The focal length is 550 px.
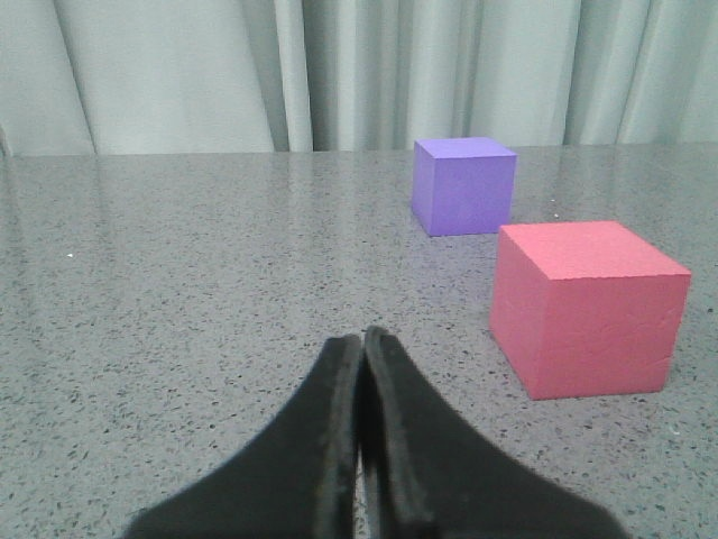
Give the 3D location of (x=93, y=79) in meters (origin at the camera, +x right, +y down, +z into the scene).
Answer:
(-0.282, -0.175, 0.588)

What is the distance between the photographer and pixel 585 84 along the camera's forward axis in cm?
67.5

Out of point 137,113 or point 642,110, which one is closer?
point 137,113

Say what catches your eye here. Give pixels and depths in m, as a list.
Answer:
- purple cube [463, 183]: 0.394 m
- pink-red cube [587, 305]: 0.223 m

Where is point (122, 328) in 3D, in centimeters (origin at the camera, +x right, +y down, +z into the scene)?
(-12.4, 4.4, 29.1)

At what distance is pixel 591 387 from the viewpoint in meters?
0.239

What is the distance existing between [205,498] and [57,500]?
16.7 cm

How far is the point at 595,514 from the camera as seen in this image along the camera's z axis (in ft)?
0.197

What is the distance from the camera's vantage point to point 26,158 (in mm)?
602

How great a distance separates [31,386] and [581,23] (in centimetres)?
65.7

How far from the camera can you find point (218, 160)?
604mm

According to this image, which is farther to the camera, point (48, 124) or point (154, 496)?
point (48, 124)

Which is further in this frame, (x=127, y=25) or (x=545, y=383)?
(x=127, y=25)

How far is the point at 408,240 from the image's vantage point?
1.309 feet

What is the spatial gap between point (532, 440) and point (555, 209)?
11.26 inches

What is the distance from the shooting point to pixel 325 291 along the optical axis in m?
0.329

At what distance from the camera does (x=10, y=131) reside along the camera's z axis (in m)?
0.594

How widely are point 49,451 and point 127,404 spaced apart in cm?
3.3
